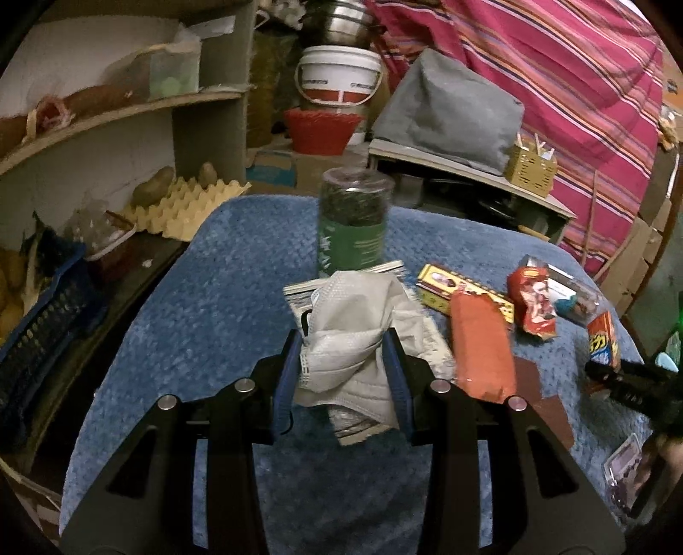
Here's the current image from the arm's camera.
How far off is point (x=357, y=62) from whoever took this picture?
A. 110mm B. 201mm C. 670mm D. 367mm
C.

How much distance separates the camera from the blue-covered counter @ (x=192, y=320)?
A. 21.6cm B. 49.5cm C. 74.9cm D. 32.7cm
A.

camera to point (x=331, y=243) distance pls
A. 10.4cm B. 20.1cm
B.

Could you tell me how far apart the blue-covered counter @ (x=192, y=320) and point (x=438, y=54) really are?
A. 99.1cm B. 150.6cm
A.

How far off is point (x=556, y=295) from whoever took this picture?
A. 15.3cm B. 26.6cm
B.

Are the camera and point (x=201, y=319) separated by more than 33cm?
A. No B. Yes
A.

